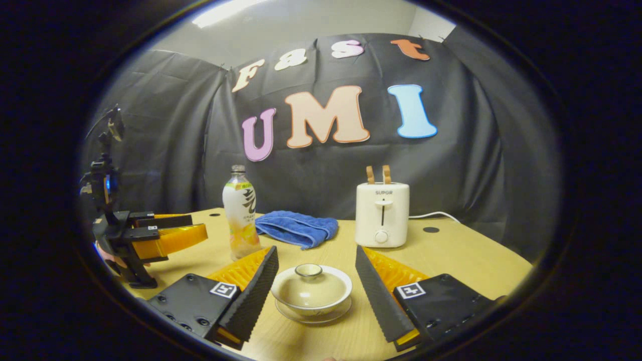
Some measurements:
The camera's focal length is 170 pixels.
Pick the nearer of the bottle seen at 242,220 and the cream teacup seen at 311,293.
the cream teacup
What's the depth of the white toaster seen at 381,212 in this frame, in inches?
13.6 inches
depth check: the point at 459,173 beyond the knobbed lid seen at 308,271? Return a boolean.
true
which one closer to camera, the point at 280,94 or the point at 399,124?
the point at 399,124
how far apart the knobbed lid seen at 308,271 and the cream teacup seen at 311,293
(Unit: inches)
1.1 inches
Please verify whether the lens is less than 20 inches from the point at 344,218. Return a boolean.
false
